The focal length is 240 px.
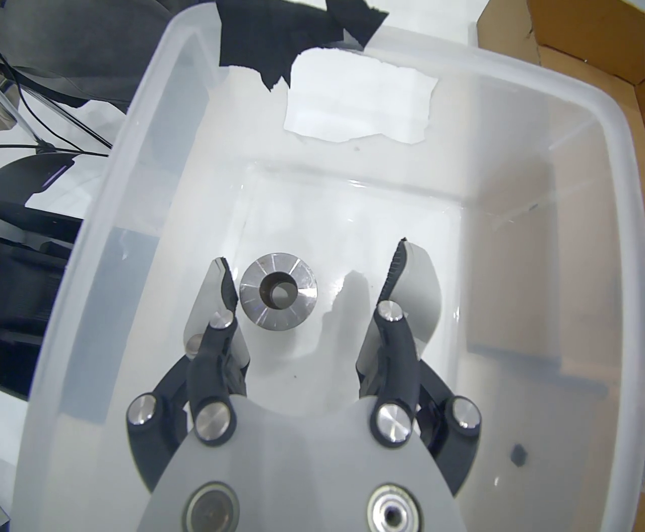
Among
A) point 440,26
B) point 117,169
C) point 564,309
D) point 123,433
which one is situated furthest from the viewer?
point 440,26

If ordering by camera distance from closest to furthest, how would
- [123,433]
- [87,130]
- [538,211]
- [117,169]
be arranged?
1. [117,169]
2. [538,211]
3. [123,433]
4. [87,130]

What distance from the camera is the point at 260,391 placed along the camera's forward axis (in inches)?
6.06

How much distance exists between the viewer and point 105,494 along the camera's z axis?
0.448 ft

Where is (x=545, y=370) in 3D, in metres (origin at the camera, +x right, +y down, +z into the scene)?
(0.105, 0.052, 0.101)

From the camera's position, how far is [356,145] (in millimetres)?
149

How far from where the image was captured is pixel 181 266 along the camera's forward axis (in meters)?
0.166

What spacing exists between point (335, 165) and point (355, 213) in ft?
0.123

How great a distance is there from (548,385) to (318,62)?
17.7cm

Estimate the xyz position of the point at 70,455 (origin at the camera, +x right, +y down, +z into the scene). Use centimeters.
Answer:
(-16.2, 13.2, 14.0)

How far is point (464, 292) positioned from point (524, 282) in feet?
0.148

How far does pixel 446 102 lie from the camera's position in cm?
10.9

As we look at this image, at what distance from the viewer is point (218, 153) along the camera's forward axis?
18.3 cm

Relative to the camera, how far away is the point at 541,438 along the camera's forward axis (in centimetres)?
9.4

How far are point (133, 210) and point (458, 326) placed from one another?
194 mm

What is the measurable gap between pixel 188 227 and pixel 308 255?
3.45 inches

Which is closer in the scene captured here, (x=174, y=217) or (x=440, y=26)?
(x=174, y=217)

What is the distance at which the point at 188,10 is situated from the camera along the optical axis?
88 mm

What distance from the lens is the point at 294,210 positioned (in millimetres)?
178

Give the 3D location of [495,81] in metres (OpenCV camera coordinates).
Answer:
(0.075, -0.073, 0.094)

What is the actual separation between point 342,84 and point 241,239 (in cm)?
11.3

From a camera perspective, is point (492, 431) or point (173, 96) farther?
point (492, 431)

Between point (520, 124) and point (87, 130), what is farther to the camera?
point (87, 130)
